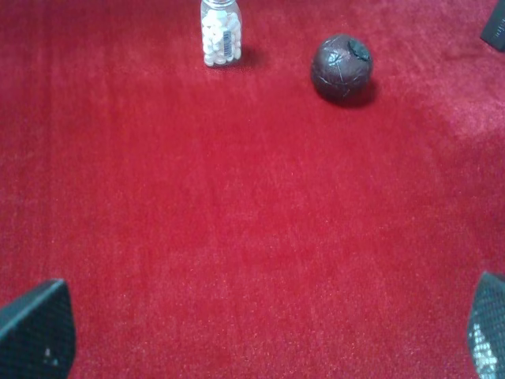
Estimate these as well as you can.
**How far forward must the end effector still travel before its fingertips come level with the bottle in centimetres? A rough figure will do. Just the number.**
39

**what correction lines the end effector up with the bottle? horizontal and vertical
Report lengths in centimetres. A rough figure will do. Just the number. Use signs: + is left and up.**
3, 5

